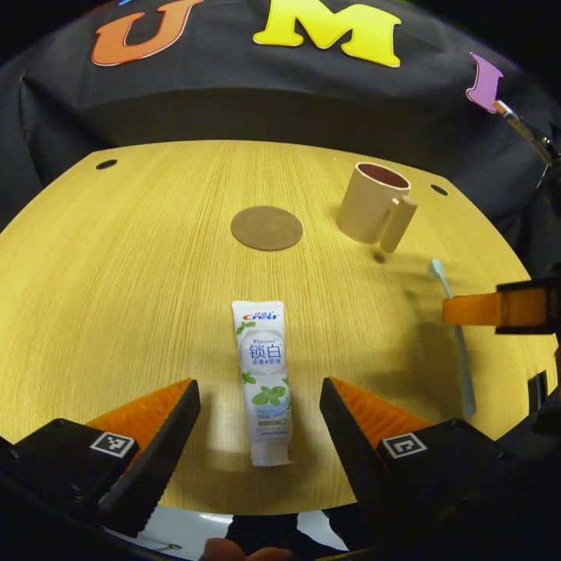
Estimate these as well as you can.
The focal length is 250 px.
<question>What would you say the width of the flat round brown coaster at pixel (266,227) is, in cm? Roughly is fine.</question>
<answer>Maybe 9cm.</answer>
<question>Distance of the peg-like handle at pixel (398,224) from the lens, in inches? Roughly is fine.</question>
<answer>Close to 9in.</answer>
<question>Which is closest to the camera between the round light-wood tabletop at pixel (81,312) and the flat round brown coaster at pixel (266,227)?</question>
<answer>The round light-wood tabletop, I think.</answer>
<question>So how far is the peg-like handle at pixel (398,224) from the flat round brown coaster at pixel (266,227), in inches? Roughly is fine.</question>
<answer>It comes to 6in.</answer>
